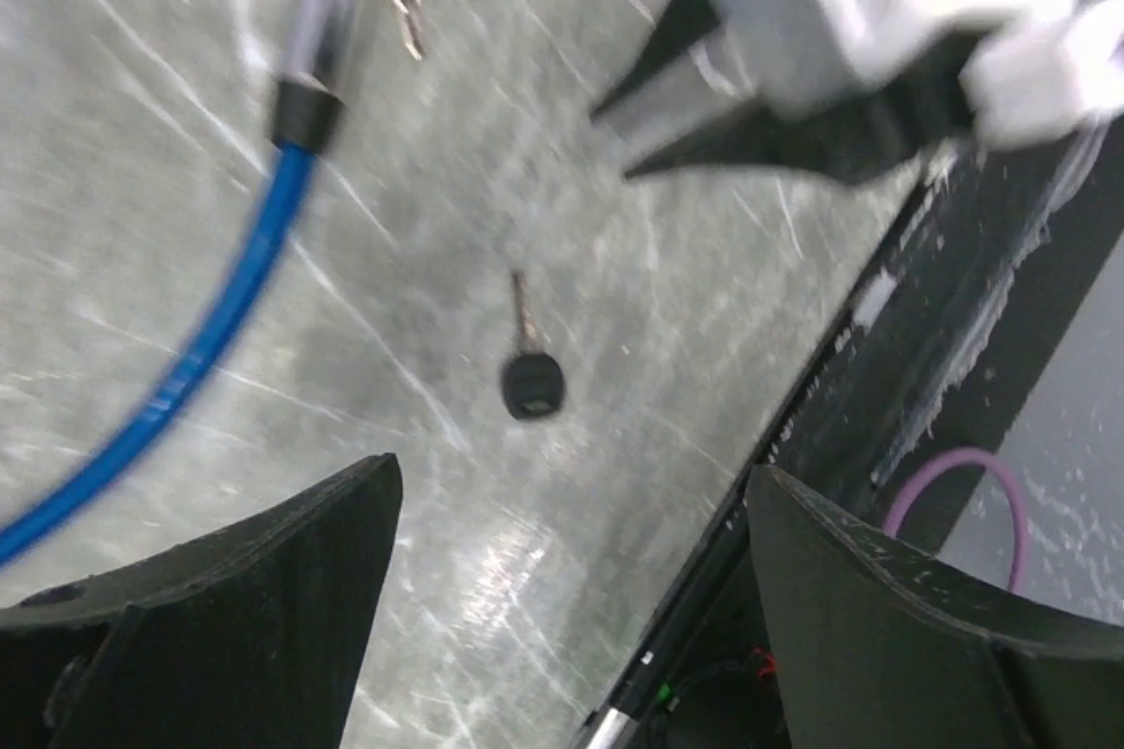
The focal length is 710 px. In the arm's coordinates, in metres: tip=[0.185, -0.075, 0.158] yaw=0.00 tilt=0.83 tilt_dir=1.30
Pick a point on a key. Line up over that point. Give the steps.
Key: at (535, 381)
Spot straight below the gripper: (482, 402)
Offset right in the picture ≈ 0.021 m
Offset up in the picture ≈ 0.009 m
Picture right, in the arm's axes = (cos(yaw), sin(yaw)) = (cos(0.00), sin(0.00)) = (1.000, 0.000)
Picture up, in the arm's axes = (-sin(yaw), cos(yaw)) = (0.000, 1.000)
Move = offset right × picture right + offset up × picture up = 0.021 × (1.000, 0.000) + 0.009 × (0.000, 1.000) = (0.021, 0.009) m
New position = tip + move = (0.185, -0.075) + (0.021, 0.009) = (0.206, -0.066) m
Length of the move = √(0.021² + 0.009²) = 0.023 m
Lined up before moving (within 0.02 m)? 0.023 ≥ 0.02, so no
